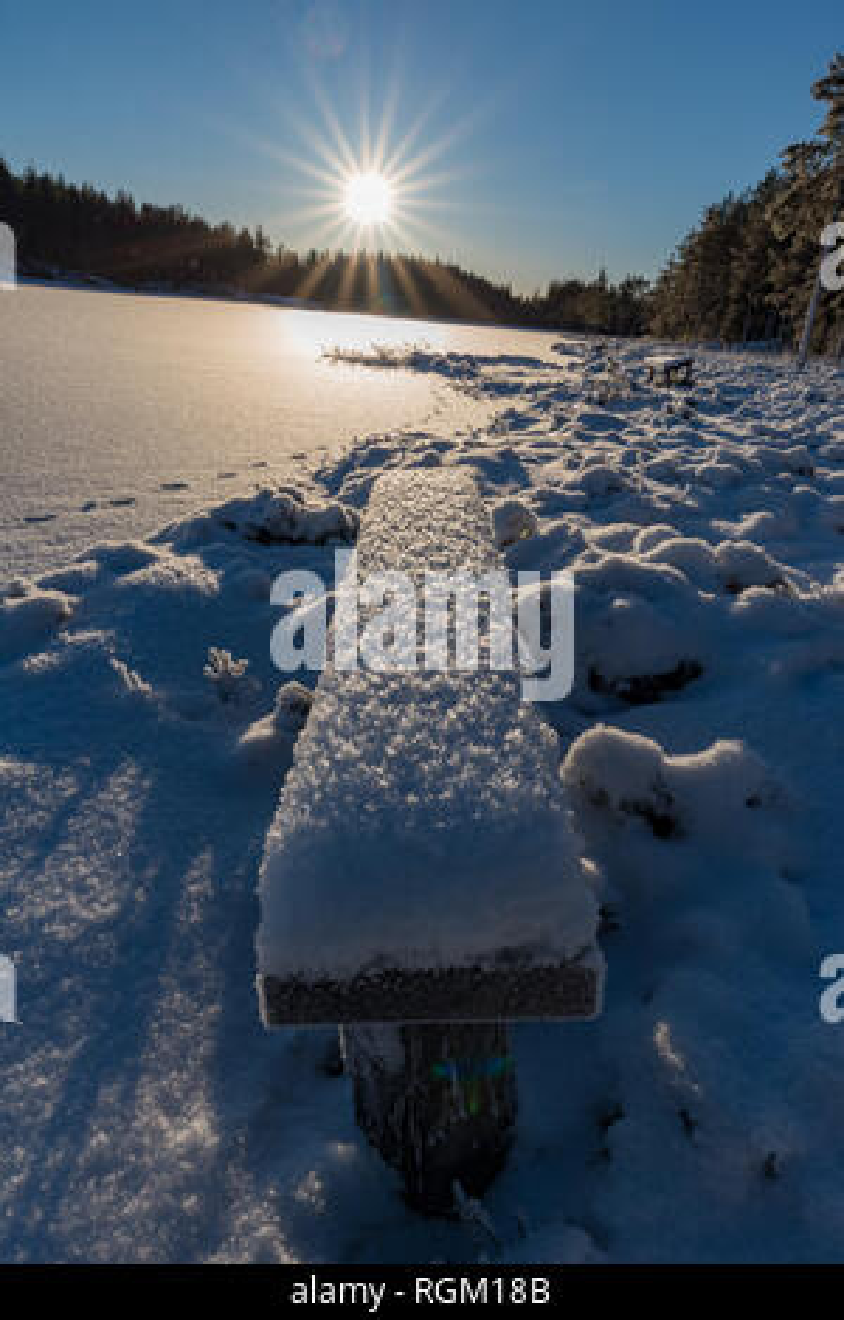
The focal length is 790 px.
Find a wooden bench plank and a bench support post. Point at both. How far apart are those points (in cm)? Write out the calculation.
Wooden bench plank: at (423, 826), depth ≈ 70.4 cm
Bench support post: at (434, 1104), depth ≈ 79.1 cm
Gap in the image plane ≈ 29.6 cm
Depth gap = 79.1 - 70.4 = 8.7 cm
Total distance = sqrt(gap in the image plane^2 + depth gap^2) = sqrt(29.6^2 + 8.7^2) = 30.9 cm
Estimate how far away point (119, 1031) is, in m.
0.99
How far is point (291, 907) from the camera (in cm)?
65.9
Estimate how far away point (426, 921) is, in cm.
65.3
